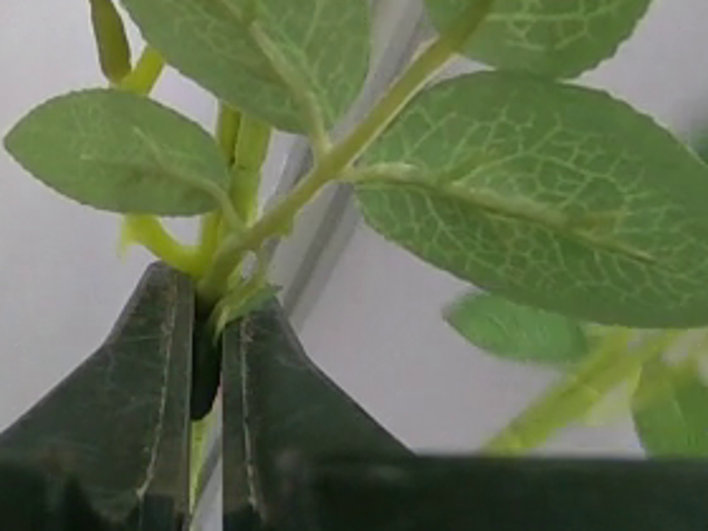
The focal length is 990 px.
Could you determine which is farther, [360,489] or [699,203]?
[699,203]

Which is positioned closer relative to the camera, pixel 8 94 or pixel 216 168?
pixel 216 168

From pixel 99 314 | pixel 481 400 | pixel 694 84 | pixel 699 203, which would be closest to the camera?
pixel 699 203

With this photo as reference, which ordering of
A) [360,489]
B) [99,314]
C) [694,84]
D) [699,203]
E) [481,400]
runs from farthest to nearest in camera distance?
[99,314] → [481,400] → [694,84] → [699,203] → [360,489]

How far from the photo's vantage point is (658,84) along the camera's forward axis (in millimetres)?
336

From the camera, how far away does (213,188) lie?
0.11m

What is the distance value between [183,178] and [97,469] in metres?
0.04

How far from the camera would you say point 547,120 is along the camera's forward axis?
105 millimetres

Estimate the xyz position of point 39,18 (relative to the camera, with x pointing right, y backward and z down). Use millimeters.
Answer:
(-116, -348, -91)

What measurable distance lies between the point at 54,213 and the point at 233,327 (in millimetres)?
324

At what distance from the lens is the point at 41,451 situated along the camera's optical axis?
0.08m

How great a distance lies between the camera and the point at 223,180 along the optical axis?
113 millimetres

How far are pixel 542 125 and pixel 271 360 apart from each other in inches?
1.49

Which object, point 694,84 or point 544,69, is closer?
point 544,69

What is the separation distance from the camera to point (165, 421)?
3.63 inches

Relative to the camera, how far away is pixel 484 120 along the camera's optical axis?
0.11m

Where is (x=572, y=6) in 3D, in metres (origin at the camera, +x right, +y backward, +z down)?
(0.022, -0.101, -0.026)

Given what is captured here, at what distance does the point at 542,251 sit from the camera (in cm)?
10.8

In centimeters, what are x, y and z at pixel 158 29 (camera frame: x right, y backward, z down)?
(-2.0, -10.0, -2.5)

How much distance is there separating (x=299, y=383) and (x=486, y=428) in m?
0.31

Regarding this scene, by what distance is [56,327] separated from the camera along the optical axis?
0.48 metres

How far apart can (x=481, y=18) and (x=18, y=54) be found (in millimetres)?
293

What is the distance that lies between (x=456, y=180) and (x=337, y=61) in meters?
0.02
